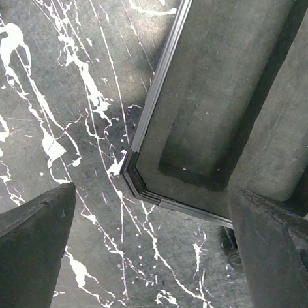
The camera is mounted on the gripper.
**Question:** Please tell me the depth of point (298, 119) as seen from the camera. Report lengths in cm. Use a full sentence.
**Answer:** The depth of point (298, 119) is 16.7 cm.

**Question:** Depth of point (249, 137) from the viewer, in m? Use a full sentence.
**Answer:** In this image, the depth of point (249, 137) is roughly 0.148 m.

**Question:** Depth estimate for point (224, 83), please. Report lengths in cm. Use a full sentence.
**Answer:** From the viewpoint of this photo, point (224, 83) is 16.2 cm away.

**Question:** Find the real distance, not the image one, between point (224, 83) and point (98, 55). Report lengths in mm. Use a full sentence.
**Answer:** In the real scene, point (224, 83) and point (98, 55) are separated by 84 mm, point to point.

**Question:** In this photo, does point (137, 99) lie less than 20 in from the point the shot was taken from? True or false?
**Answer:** True.

